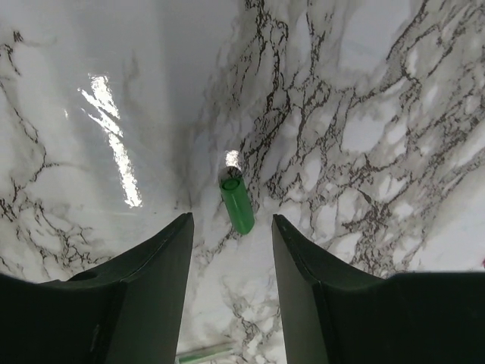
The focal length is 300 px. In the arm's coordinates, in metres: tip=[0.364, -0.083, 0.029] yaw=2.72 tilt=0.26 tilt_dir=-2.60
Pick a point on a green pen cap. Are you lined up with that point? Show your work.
Green pen cap: at (233, 189)
Going straight down, the gripper lands at: (230, 215)
Offset right in the picture ~ 0.002 m
Offset up in the picture ~ 0.016 m
Picture right, in the arm's axes = (cos(yaw), sin(yaw)) = (cos(2.72), sin(2.72)) = (-0.912, 0.409)
Picture up, in the arm's axes = (-sin(yaw), cos(yaw)) = (-0.409, -0.912)
Move = offset right * picture right + offset up * picture up = 0.002 * (-0.912, 0.409) + 0.016 * (-0.409, -0.912) = (-0.008, -0.014) m
New position = tip + move = (0.364, -0.083) + (-0.008, -0.014) = (0.356, -0.097) m
Distance to move = sqrt((-0.008)**2 + (-0.014)**2) = 0.016 m
Lined up (within 0.02 m)? 0.016 < 0.02, so yes
